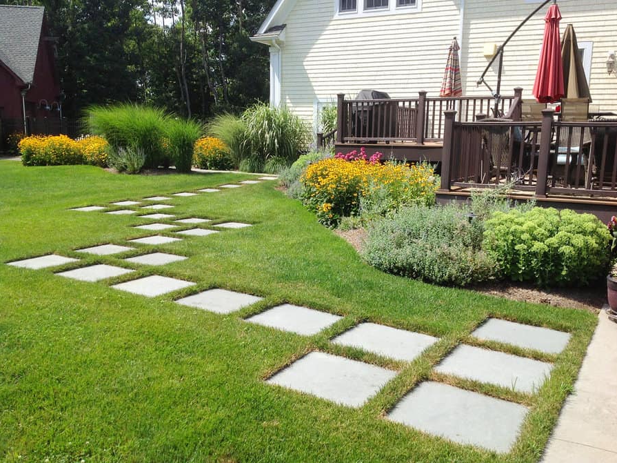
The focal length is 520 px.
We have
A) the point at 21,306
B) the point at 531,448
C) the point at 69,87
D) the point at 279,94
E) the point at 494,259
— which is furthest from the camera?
the point at 69,87

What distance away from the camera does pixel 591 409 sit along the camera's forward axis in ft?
8.39

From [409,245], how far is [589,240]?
4.84 ft

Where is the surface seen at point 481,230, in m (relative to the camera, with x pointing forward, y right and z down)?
(5.00, 1.66, -0.01)

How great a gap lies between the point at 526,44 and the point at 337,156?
5.83m

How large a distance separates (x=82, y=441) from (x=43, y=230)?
492 cm

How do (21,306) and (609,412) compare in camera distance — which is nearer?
(609,412)

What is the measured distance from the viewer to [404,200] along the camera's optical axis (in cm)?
649

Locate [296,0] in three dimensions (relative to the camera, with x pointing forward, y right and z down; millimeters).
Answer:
(14617, -329, -6471)

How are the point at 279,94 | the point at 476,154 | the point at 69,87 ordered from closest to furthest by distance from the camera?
the point at 476,154 < the point at 279,94 < the point at 69,87

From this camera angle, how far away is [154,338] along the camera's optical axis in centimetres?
326

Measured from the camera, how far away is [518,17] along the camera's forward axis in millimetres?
11794

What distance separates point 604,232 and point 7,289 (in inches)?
193

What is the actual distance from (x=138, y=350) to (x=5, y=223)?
4.93 metres

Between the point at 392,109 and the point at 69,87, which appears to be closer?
the point at 392,109

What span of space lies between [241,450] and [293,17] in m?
14.5

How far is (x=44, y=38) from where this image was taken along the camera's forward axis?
25118 millimetres

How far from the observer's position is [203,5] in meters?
28.1

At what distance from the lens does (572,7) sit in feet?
36.9

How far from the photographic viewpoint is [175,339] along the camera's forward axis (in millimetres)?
3258

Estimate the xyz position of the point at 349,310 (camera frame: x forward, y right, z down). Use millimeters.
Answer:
(3812, 297, 579)

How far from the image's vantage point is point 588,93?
894 cm
